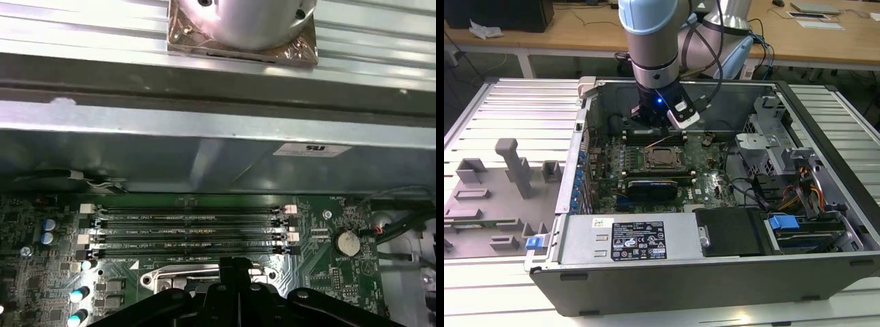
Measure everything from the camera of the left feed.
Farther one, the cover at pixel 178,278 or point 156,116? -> I think the cover at pixel 178,278.
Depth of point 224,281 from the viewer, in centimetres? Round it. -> The camera is 12 centimetres from point 224,281.
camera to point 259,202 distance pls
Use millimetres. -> Its depth is about 219 millimetres.
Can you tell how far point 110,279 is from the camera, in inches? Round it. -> Somewhere near 7 inches.
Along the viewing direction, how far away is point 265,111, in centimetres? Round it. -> Approximately 7 centimetres.
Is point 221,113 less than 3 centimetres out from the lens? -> no
